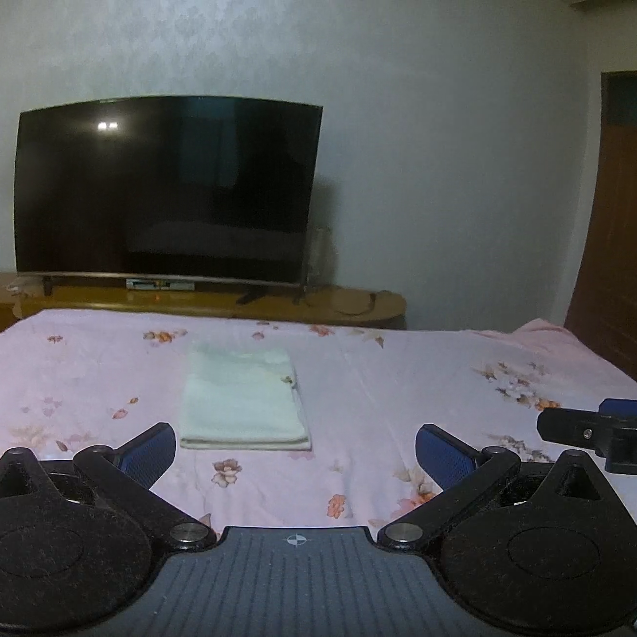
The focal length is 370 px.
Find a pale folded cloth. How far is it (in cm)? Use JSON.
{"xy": [243, 397], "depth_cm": 60.0}
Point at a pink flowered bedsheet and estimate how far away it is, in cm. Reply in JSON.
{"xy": [420, 392], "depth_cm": 70.8}
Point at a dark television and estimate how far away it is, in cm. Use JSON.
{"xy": [164, 191], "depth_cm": 113.1}
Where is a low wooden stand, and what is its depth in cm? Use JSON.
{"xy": [346, 304], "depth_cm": 141.1}
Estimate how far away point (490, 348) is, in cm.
97.4
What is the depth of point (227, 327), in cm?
86.1
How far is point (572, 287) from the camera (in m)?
1.735
